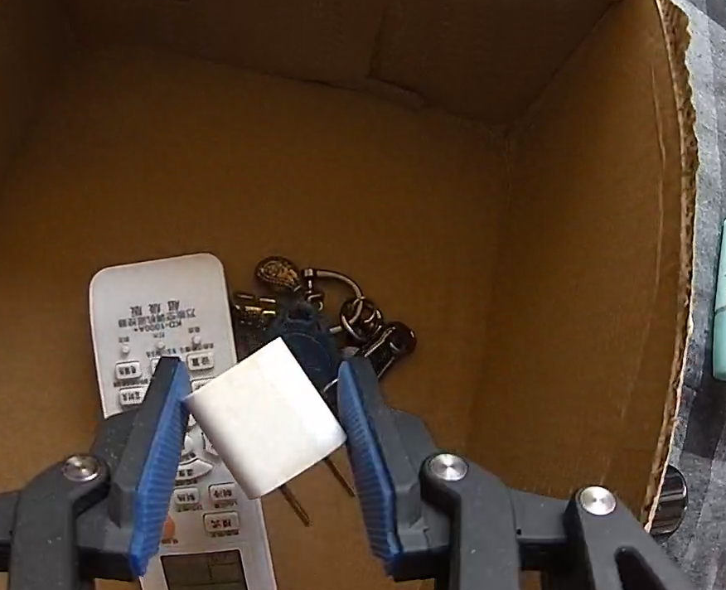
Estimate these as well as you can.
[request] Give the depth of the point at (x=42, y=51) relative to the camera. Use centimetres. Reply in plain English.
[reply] The photo places the point at (x=42, y=51) at a depth of 16.5 cm.
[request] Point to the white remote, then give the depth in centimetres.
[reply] (x=183, y=577), 15.0 cm
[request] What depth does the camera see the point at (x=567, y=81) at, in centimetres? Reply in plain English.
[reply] The point at (x=567, y=81) is at a depth of 16.3 cm.
